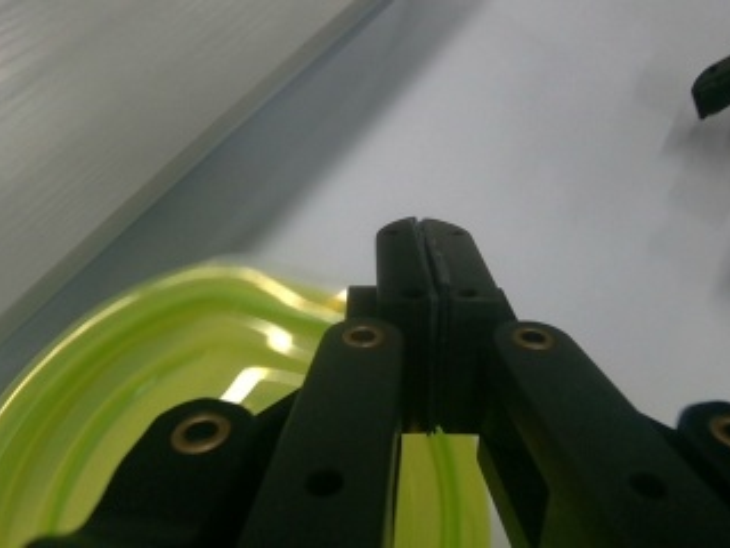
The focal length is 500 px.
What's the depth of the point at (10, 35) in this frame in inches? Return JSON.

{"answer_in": 7.8}

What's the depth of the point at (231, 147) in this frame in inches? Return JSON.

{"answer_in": 8.1}

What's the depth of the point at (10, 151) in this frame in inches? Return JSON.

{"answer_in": 7.0}

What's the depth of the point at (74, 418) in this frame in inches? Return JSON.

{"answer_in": 5.8}

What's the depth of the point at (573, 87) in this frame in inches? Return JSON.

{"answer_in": 9.6}

